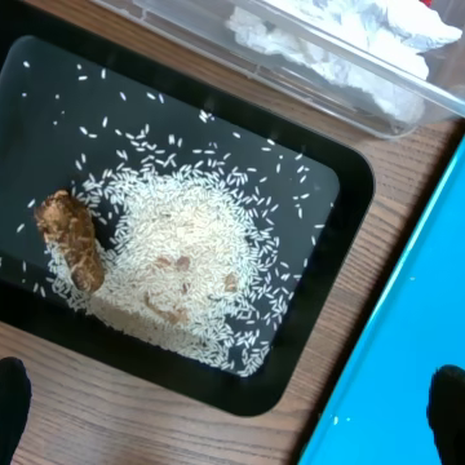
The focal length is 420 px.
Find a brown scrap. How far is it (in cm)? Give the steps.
Location: (62, 213)
Endpoints: (48, 197), (103, 280)
Size in the image = sqrt((103 - 48)^2 + (280 - 197)^2) = 100 px
True size ≈ 6.4 cm
Distance from the camera = focal length * true size / size in the image = 420 * 6.4 / 100 = 26.9 cm
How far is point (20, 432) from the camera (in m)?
0.093
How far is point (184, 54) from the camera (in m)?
0.286
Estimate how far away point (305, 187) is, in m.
0.295
